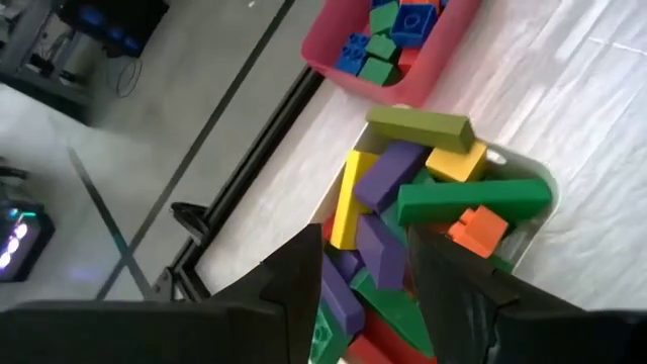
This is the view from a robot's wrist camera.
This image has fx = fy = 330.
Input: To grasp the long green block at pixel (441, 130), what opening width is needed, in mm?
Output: About 22 mm across.
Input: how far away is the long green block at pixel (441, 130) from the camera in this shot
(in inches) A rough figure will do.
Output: The long green block at pixel (441, 130) sits about 8 in away.
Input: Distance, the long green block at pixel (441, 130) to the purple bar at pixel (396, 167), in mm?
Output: The distance is about 43 mm.
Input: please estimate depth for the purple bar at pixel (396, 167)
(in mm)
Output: Roughly 236 mm.
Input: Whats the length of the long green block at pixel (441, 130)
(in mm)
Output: Probably 74 mm.
